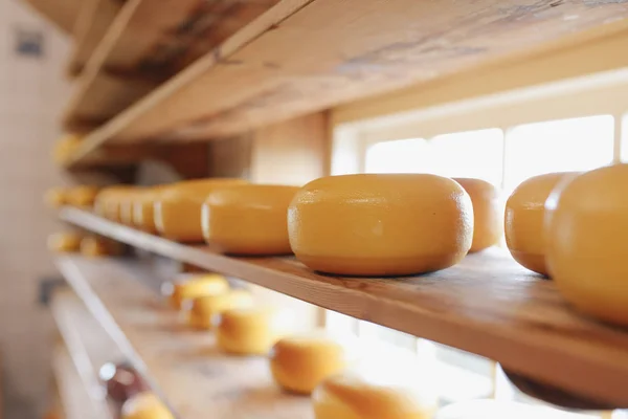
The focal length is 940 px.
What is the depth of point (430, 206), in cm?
114.2
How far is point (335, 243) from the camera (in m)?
1.16
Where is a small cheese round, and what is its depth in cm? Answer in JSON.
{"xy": [380, 224], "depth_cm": 113.8}
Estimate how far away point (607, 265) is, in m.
0.92
